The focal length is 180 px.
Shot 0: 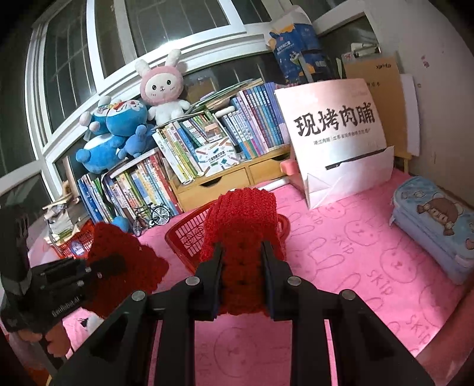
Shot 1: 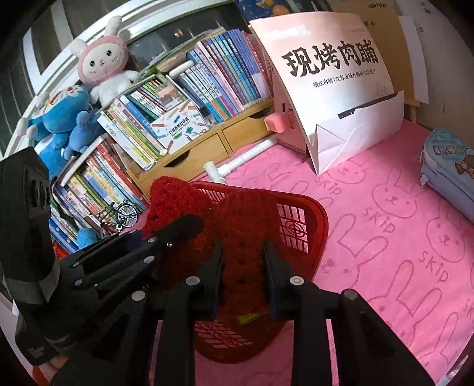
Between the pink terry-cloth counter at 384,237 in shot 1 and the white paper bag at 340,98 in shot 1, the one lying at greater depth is the white paper bag.
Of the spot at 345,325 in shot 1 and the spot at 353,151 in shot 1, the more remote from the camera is the spot at 353,151 in shot 1.
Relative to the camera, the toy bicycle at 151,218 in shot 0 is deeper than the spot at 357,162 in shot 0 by 26.7 cm.
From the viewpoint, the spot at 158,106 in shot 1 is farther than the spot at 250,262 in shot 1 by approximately 29.8 cm.
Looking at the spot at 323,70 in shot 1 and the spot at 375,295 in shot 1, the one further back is the spot at 323,70 in shot 1.
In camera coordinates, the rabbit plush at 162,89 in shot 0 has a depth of 48.9 cm.
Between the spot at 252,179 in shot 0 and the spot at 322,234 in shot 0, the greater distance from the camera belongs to the spot at 252,179 in shot 0.
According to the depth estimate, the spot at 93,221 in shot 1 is 40.6 cm from the camera.
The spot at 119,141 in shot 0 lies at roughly 49.0 cm from the camera.
